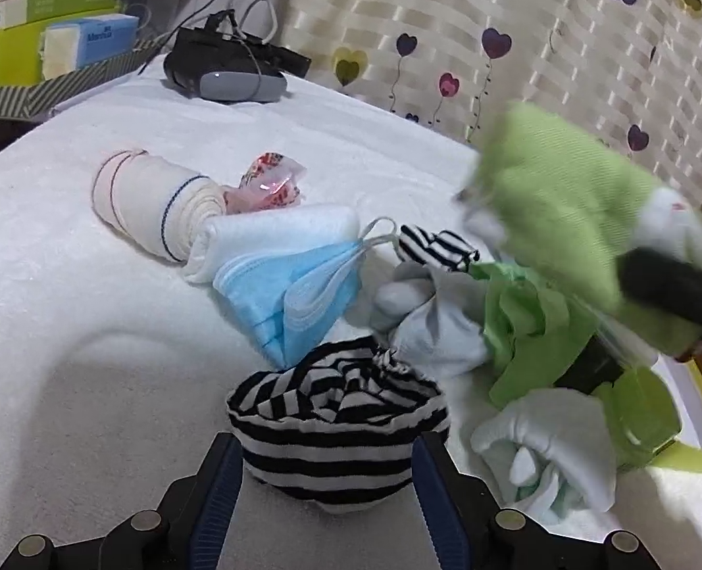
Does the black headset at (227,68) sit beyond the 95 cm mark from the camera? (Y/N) N
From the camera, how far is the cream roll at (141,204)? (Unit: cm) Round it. approximately 18 cm
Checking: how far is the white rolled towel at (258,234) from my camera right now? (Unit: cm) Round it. approximately 19 cm
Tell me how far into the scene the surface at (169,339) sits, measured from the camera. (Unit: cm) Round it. approximately 17 cm
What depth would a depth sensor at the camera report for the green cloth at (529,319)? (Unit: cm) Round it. approximately 19 cm
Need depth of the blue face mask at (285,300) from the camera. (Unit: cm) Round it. approximately 17 cm
